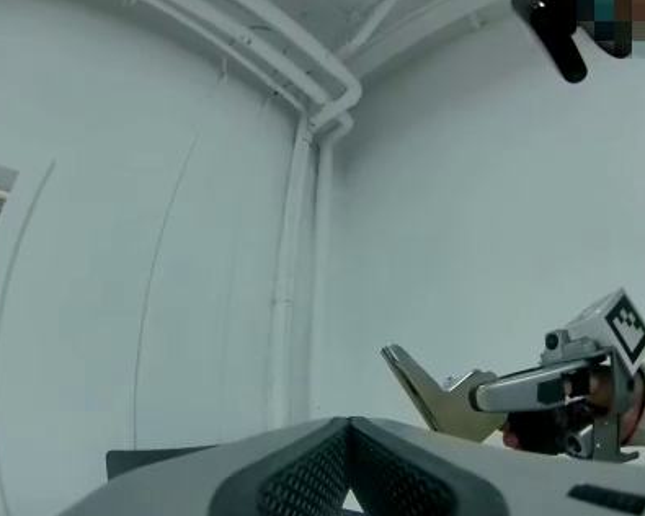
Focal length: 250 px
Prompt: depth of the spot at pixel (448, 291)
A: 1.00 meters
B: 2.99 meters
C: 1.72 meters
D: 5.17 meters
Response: A

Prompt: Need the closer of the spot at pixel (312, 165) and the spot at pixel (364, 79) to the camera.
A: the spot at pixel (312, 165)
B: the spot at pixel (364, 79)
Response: A

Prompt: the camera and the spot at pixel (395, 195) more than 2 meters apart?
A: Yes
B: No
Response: B

